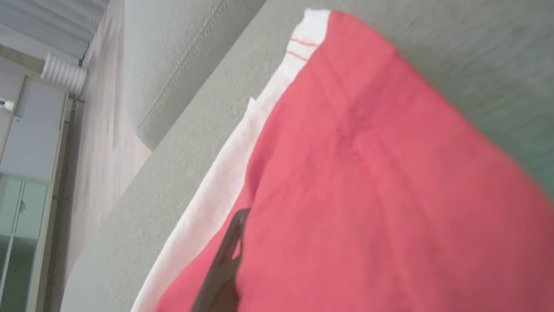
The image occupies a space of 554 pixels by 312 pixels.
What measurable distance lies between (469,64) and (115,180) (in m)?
1.720

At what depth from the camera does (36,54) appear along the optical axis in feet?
10.410

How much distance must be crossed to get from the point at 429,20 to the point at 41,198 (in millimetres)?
2568

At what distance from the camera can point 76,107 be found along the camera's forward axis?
3.035 meters

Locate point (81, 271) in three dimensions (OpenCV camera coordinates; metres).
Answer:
(-0.255, 0.149, 0.380)

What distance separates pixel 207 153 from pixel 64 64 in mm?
3476

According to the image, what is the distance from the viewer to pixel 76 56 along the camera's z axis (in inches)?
141.31

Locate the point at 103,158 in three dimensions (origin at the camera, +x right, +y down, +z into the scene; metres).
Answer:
(-1.045, 0.014, 1.849)

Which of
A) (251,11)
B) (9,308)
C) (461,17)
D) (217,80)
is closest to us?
(461,17)

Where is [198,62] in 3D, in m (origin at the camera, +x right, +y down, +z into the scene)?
(-0.101, -0.117, 0.412)

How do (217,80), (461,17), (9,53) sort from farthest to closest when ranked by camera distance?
(9,53) → (217,80) → (461,17)

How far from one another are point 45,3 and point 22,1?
0.202 meters

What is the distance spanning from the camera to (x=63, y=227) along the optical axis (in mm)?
2200

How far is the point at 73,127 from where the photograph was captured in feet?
9.417

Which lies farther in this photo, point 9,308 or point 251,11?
point 9,308

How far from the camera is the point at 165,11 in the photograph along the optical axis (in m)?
0.434

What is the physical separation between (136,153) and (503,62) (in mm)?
1508

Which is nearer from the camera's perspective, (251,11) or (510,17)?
(510,17)

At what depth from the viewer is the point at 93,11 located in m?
3.323

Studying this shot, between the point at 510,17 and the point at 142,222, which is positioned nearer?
the point at 510,17

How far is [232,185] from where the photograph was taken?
13.7cm

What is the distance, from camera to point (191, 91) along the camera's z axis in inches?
16.99

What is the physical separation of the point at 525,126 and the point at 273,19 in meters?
0.156
